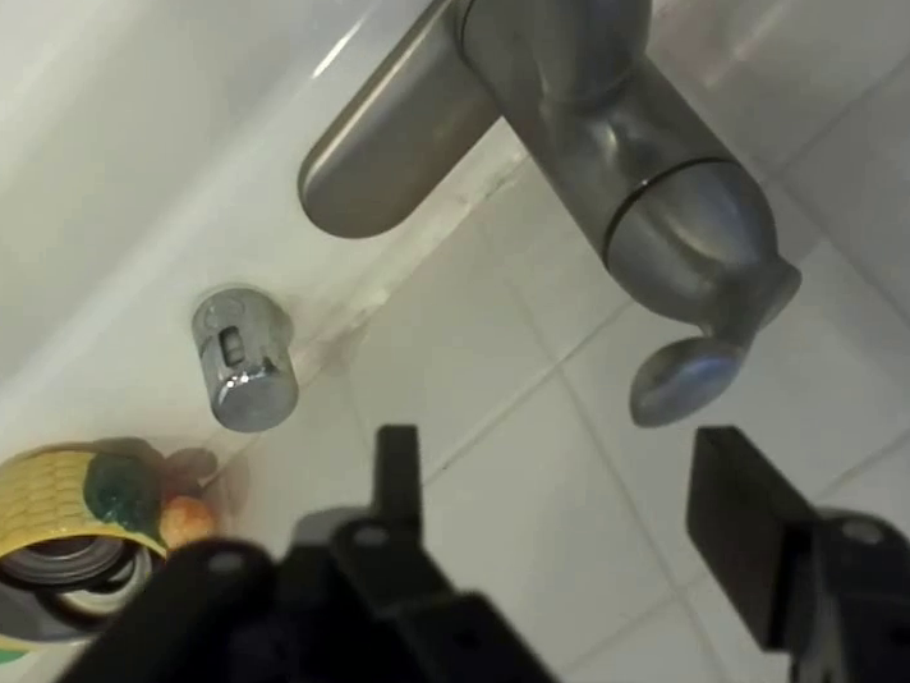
To shift the view from the tap toward the chrome cap at (248,361), should the camera pan right or left? left
If a hand at the photo's centre reaches for the tap, does it go left or right? right
With pixel x increasing to the right, is the image centre's x minus the yellow holder at (33,532)'s x-coordinate negative or positive? positive
